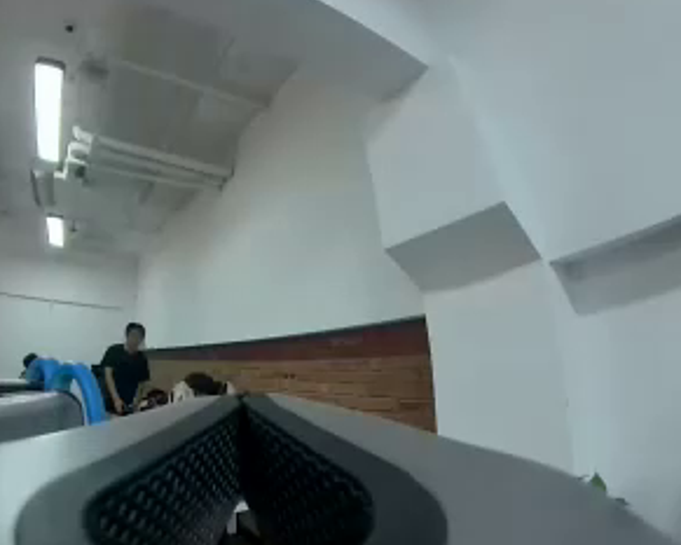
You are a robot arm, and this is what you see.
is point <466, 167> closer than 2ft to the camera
nope
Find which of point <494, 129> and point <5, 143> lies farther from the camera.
point <5, 143>
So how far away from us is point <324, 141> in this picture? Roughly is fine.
around 6ft
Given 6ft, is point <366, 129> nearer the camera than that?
yep
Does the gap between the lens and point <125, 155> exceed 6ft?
yep
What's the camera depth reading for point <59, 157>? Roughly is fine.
around 7ft
